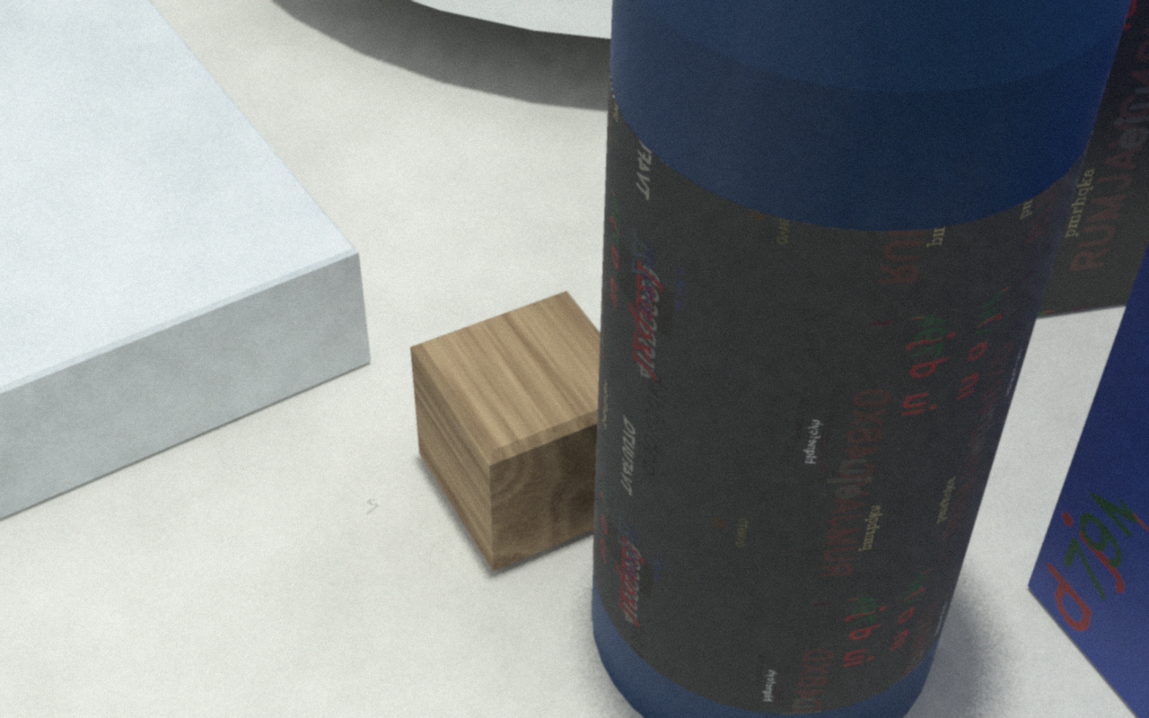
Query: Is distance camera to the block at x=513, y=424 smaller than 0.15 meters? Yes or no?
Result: No
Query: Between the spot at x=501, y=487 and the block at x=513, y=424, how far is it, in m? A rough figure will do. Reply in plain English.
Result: Somewhere around 0.01 meters.
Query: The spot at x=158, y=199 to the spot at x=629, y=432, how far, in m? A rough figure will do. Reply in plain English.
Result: It comes to 0.12 meters.
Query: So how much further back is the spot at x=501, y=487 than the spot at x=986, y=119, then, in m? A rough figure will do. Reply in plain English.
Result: It's 0.09 meters deeper.
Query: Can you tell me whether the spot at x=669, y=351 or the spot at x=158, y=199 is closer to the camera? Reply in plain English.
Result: The spot at x=669, y=351 is nearer the lens.
